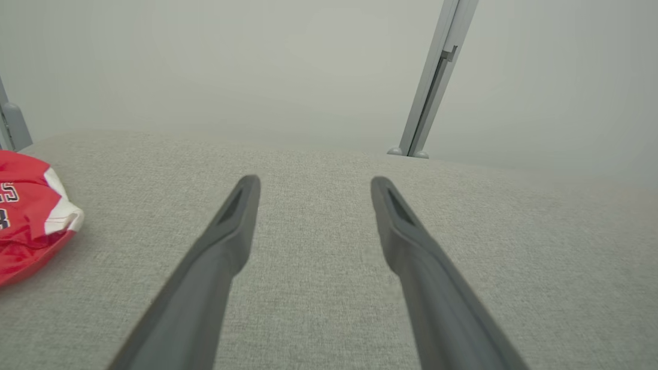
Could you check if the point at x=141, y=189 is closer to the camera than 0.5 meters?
yes
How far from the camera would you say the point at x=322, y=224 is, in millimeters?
281 millimeters or so.
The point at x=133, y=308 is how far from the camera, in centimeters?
Around 19.3 centimeters.
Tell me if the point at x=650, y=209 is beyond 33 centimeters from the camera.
yes
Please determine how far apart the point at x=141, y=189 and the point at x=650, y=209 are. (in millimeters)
~679 millimeters
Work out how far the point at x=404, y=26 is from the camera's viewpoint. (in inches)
23.3 inches or so.
